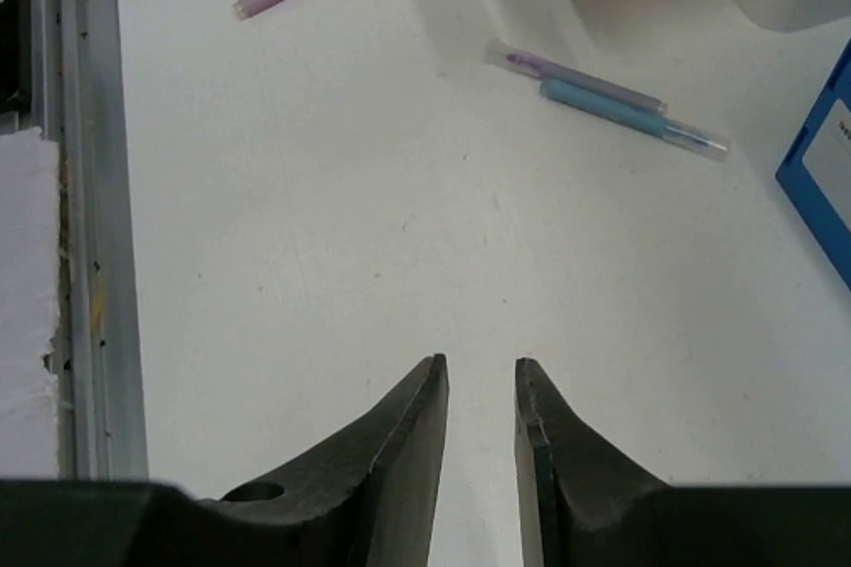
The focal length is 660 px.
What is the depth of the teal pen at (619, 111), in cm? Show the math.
Real size ≈ 11.8 cm
Edges: (543, 84), (727, 151)
Apparent size = √((727 - 543)² + (151 - 84)²) = 196 px
Depth = focal length × real size / apparent size = 660 × 11.8 / 196 = 39.7 cm
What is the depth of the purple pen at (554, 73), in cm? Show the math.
Real size ≈ 12.2 cm
Edges: (487, 49), (663, 113)
Apparent size = √((663 - 487)² + (113 - 49)²) = 187 px
Depth = focal length × real size / apparent size = 660 × 12.2 / 187 = 43.1 cm
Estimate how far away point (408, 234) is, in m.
0.374
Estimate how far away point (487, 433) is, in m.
0.327
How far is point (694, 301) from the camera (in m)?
0.351
